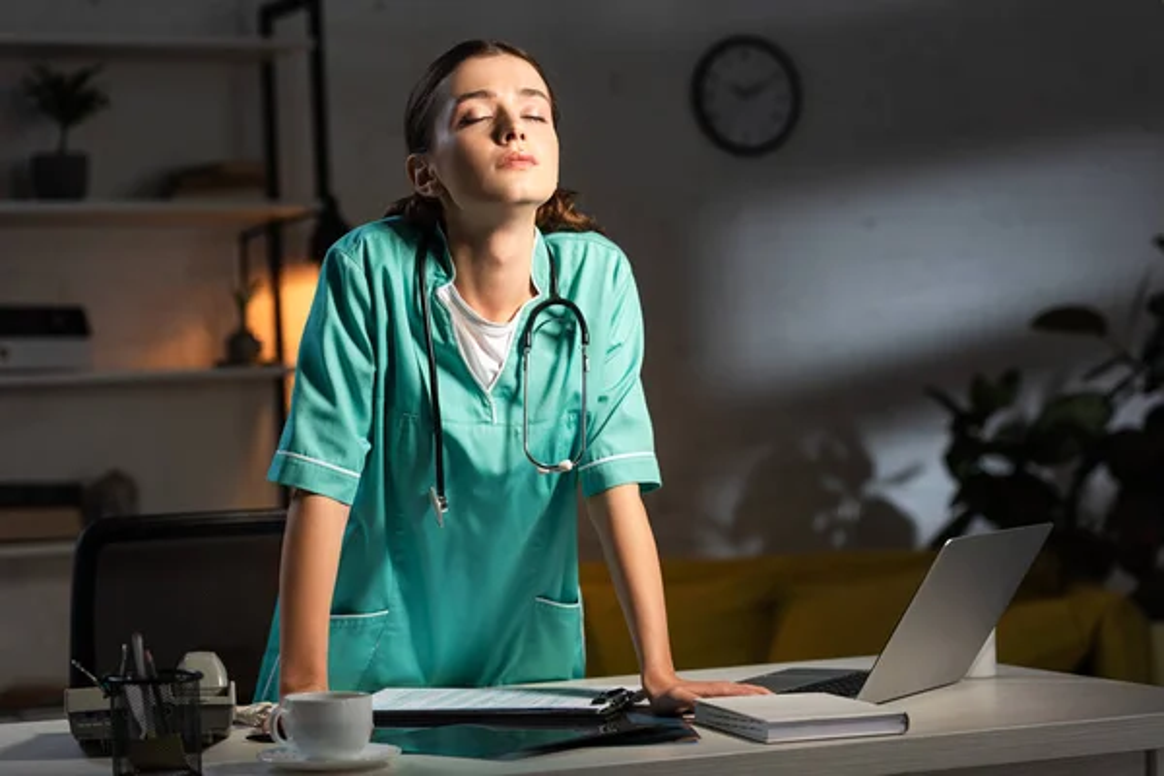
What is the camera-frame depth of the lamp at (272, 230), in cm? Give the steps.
Edges: (284, 204), (244, 366)
Physical size across the view ≈ 38.3 cm
Size in the image = √((284 - 244)² + (366 - 204)²) = 167 px
Focal length ≈ 1830 px
Depth = focal length × physical size / size in the image = 1830 × 38.3 / 167 = 419.7 cm
